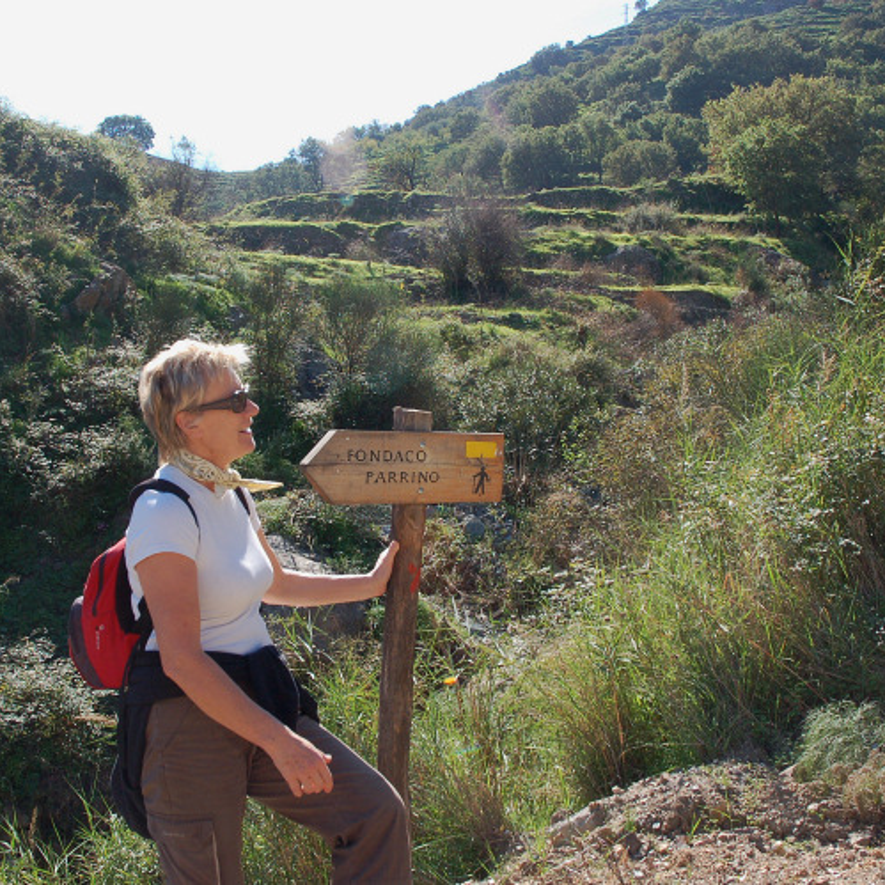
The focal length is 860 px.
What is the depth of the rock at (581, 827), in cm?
294.3
